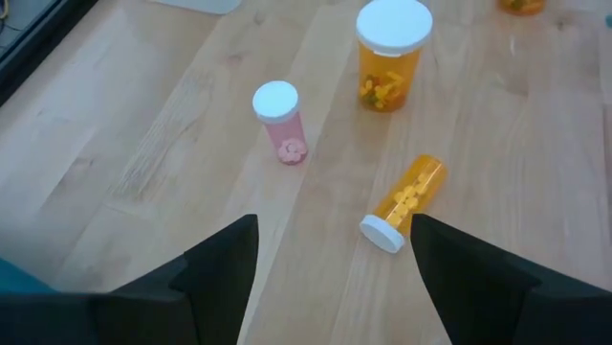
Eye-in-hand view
Determine how far the end effector tips are from the tipped orange bottle @ (404,203). Report lengths in cm. A rough figure will do. Answer: 9 centimeters
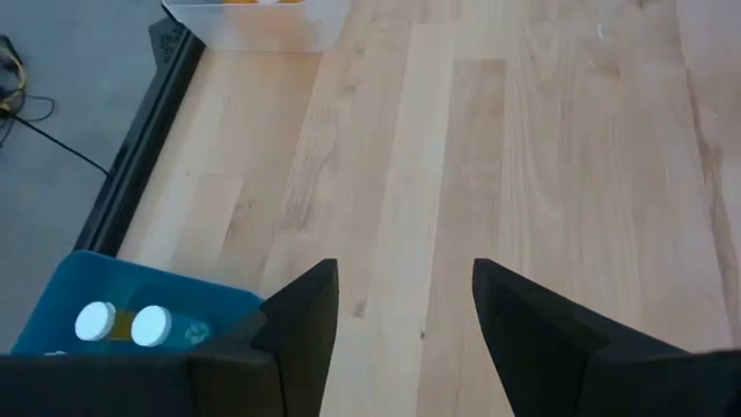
Determine how far the end effector tips are from the blue bin @ (70,304). Report lengths in cm. A rough figure will do. Answer: 31 centimeters
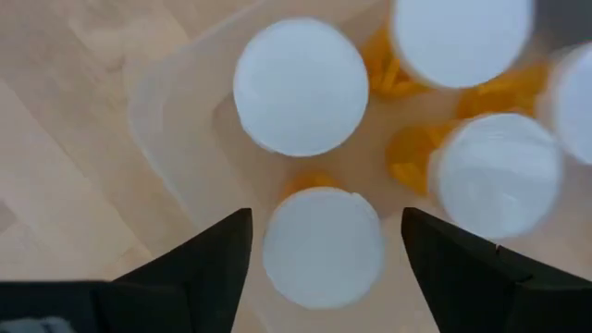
Determine how far the end effector tips are from the orange-bodied medicine bottle @ (323,244). Report lengths in cm. A rough figure will do. Answer: 1 centimeter
